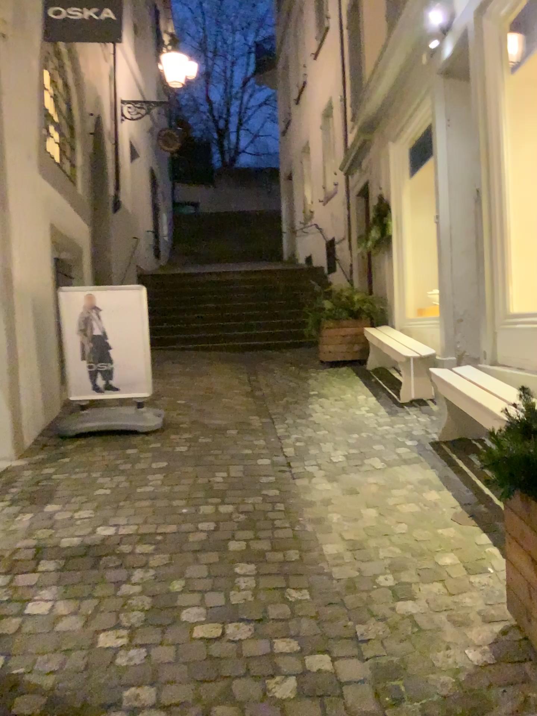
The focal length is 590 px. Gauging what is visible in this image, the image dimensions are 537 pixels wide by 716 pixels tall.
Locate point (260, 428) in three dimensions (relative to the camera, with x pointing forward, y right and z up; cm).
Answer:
(464, -6, -61)

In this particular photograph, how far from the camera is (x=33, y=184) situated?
4.59 metres

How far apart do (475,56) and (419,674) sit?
3700 mm

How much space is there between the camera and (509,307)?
375cm

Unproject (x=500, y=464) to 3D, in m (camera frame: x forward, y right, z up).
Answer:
(1.77, 0.70, -0.34)

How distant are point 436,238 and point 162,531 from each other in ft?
11.1

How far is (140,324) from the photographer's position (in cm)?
463

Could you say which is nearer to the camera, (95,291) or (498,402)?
(498,402)

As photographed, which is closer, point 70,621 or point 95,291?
point 70,621

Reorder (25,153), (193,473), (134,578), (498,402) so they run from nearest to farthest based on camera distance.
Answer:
1. (134,578)
2. (498,402)
3. (193,473)
4. (25,153)

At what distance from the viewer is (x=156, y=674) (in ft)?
6.04

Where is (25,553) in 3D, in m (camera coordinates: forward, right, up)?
(2.62, -1.07, -0.90)

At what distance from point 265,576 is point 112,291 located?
2798 millimetres

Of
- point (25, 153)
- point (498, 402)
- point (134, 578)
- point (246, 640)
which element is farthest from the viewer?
point (25, 153)

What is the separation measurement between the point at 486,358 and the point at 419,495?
122 centimetres

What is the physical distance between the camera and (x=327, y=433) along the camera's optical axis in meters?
4.38

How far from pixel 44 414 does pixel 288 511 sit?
7.32 ft

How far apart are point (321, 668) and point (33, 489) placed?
2.13 meters

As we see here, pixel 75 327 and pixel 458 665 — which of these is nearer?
pixel 458 665

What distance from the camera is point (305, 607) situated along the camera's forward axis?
2.22 metres

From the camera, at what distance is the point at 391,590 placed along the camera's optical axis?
2.27m

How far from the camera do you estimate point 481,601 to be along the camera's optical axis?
6.98 feet

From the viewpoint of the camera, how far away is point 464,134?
4578 mm
